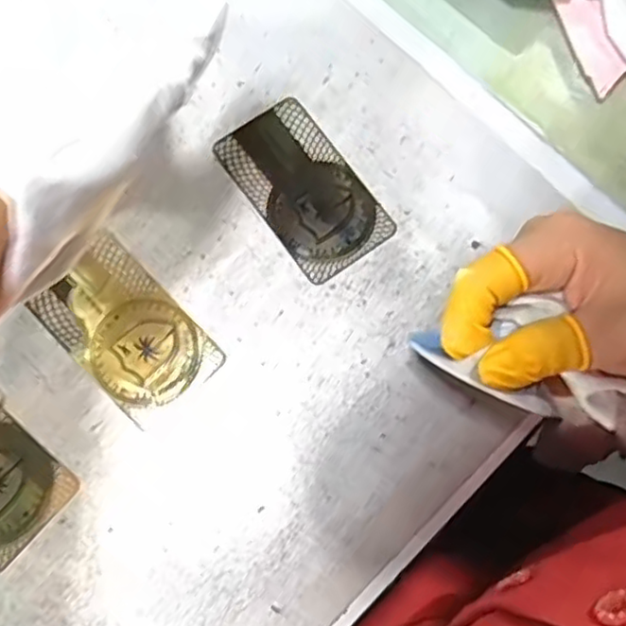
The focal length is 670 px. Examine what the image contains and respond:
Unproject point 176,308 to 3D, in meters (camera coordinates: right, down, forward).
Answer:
(-0.061, -0.002, 0.302)

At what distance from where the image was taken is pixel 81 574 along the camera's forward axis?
27.3 cm

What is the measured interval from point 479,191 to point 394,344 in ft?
0.284

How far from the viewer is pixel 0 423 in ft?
0.938

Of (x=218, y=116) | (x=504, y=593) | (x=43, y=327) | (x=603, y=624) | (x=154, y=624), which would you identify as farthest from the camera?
(x=218, y=116)

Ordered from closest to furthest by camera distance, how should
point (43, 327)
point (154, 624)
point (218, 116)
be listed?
point (154, 624) → point (43, 327) → point (218, 116)

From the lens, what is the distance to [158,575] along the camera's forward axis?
10.78 inches

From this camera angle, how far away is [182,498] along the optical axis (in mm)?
282

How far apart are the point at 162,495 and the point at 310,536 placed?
6.5 cm

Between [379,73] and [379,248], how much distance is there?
93 millimetres

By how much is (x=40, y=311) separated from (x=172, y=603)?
0.138m

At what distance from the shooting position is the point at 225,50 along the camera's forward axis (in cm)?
33.7

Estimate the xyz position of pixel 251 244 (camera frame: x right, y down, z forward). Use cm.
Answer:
(-2.9, -3.2, 31.2)

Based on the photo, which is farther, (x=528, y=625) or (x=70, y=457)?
(x=70, y=457)

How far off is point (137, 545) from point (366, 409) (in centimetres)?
11.1

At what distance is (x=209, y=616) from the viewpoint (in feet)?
0.888

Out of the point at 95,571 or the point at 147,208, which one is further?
the point at 147,208

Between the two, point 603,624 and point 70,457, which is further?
point 70,457

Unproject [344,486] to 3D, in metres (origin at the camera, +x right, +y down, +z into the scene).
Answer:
(0.013, 0.073, 0.284)

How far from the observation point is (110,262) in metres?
0.306

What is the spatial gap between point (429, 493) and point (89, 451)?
5.75 inches

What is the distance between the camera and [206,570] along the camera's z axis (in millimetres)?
275

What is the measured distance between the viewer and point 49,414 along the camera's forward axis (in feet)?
0.947
